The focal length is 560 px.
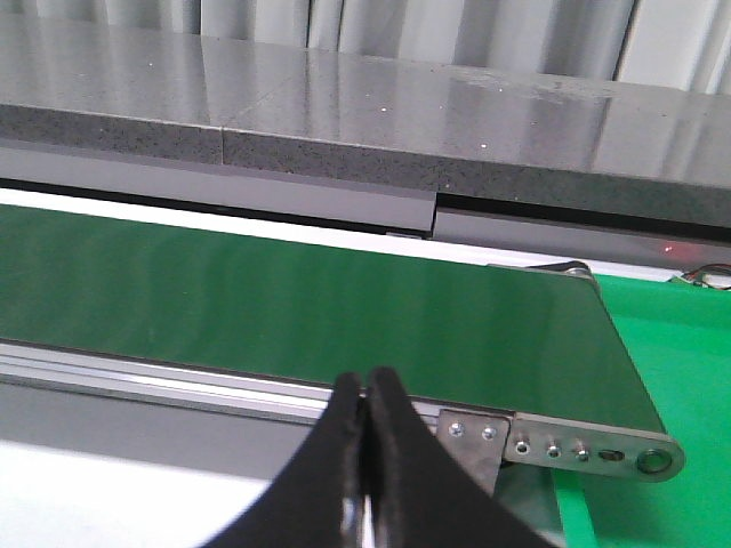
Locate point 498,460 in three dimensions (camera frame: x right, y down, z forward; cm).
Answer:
(6.8, 9.9, 28.1)

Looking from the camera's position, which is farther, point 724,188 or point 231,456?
point 724,188

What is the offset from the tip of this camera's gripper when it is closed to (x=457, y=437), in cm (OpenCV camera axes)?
(4.4, 5.5, 16.1)

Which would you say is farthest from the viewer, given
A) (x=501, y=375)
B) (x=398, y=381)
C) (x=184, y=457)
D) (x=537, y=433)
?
(x=184, y=457)

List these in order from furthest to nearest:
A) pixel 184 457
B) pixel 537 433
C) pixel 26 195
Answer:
1. pixel 26 195
2. pixel 184 457
3. pixel 537 433

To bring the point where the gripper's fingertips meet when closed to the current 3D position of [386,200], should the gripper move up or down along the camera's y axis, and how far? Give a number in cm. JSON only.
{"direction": "up", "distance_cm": 9.6}

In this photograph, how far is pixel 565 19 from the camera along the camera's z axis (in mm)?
1040

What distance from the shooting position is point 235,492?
0.304 meters

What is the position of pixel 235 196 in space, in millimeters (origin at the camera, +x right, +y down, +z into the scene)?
(-136, -69, 606)

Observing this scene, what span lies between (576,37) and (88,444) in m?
1.065

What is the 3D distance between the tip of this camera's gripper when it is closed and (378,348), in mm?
193

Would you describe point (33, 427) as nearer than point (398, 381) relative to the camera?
No

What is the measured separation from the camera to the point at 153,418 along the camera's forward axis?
34.3 cm

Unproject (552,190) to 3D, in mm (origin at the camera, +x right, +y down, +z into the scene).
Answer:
(187, -69, 554)

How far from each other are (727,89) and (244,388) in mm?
1152

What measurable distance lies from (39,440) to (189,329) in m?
0.110

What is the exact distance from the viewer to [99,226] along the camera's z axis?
0.406 metres

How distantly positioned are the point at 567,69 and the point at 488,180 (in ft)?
2.197

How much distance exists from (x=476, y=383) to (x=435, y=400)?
1.06 inches

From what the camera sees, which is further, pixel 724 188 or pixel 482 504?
pixel 724 188

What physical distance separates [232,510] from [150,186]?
412 mm

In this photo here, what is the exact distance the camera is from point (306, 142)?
0.558m

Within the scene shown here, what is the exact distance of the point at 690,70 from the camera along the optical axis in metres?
1.056

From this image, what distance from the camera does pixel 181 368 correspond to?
0.283 meters

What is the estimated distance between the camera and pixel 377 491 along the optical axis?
0.288 feet

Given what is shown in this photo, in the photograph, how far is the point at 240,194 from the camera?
0.604m

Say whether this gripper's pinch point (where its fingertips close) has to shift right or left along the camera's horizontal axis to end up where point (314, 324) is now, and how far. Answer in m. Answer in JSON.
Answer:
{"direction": "left", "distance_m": 0.030}
